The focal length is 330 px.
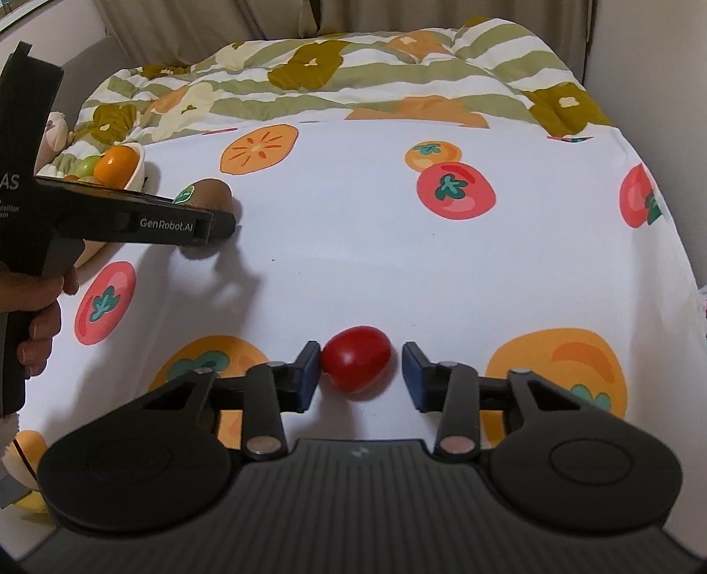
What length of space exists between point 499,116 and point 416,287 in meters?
0.539

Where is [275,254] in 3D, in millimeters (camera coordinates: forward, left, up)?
(221, 57, 11)

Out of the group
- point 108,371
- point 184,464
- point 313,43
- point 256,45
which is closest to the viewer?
point 184,464

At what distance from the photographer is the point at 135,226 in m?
0.120

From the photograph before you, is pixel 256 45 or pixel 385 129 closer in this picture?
pixel 385 129

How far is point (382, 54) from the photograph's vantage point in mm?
704

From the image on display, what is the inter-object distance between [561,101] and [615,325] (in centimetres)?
66.7

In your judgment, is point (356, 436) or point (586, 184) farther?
point (586, 184)

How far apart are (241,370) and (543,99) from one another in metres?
0.816

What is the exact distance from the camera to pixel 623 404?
0.126 m

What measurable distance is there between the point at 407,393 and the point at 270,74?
3.246 ft

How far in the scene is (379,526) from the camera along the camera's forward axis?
0.123ft

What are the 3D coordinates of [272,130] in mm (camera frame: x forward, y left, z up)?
(322, 92, 150)

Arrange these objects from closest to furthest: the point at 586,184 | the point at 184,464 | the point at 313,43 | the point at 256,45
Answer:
the point at 184,464 → the point at 586,184 → the point at 313,43 → the point at 256,45

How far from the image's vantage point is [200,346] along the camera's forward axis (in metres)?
0.188

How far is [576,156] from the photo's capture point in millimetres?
239

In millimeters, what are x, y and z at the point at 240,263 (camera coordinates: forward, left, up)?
(222, 83, 5)

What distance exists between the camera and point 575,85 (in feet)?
1.969

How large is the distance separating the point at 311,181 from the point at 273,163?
0.053 metres

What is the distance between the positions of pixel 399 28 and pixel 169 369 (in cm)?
134.4

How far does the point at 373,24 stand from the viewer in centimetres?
101.7

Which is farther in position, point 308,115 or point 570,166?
point 308,115

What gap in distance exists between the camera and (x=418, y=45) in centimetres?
83.5
